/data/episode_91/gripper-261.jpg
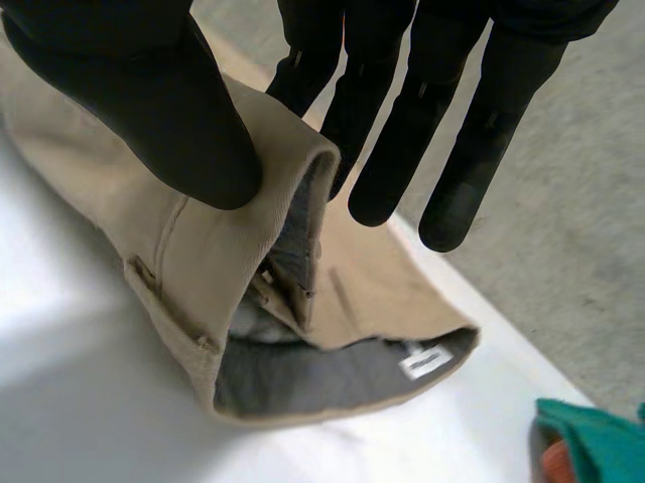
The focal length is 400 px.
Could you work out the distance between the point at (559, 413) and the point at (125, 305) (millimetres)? Roughly 395 millimeters
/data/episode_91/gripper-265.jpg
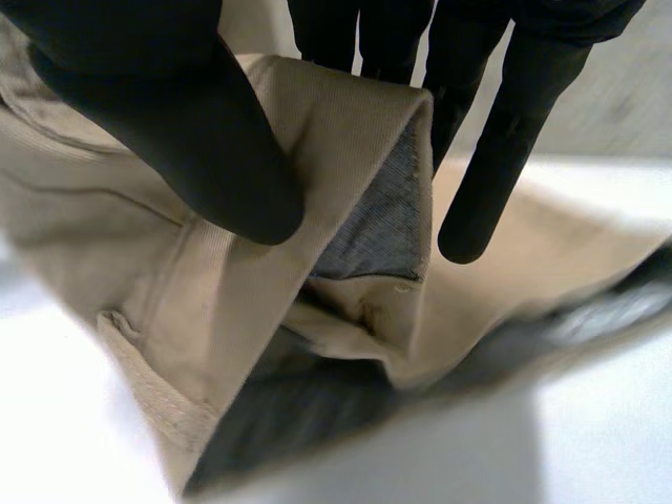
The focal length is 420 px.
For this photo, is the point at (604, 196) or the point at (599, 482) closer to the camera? The point at (599, 482)
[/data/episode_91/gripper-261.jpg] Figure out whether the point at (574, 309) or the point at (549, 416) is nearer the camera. The point at (549, 416)
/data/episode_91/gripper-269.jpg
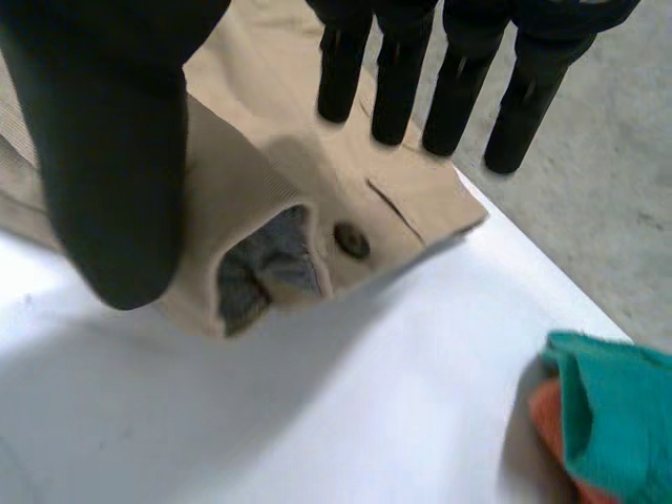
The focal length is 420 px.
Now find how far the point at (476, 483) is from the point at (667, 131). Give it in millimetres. Roughly 456 millimeters
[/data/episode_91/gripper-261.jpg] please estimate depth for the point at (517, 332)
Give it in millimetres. Roughly 625 millimeters
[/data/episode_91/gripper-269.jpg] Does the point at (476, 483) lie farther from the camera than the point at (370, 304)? No
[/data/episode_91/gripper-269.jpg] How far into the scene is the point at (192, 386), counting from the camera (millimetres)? Roughly 137 millimeters
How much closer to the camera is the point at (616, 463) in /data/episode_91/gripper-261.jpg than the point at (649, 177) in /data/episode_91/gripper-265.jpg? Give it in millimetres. 231 millimeters
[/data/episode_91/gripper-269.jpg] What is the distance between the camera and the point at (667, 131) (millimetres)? Roughly 440 millimeters
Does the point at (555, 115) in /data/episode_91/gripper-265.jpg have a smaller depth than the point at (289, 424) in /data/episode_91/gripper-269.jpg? No
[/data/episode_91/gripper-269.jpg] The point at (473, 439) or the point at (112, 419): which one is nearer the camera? The point at (112, 419)
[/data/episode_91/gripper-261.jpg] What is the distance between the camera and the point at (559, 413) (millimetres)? Roughly 375 millimeters
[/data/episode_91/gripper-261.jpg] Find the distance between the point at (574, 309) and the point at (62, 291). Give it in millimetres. Roughly 663 millimeters
